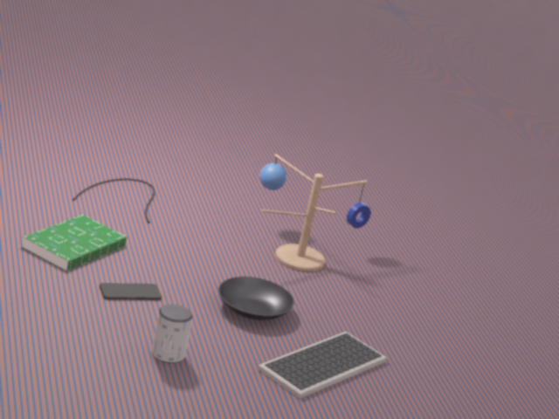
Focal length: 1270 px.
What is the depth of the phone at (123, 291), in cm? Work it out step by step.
Physical size: about 13.9 cm
Edges: (101, 291), (159, 291)
Size in the image = 159 - 101 = 58 px
Distance from the camera = focal length * physical size / size in the image = 1270 * 13.9 / 58 = 304.4 cm
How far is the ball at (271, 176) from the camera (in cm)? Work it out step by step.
Physical size: about 6.9 cm
Edges: (259, 176), (286, 176)
Size in the image = 286 - 259 = 27 px
Distance from the camera = focal length * physical size / size in the image = 1270 * 6.9 / 27 = 324.6 cm
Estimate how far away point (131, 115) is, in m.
4.035
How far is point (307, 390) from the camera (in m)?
2.750
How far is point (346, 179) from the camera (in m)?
3.911
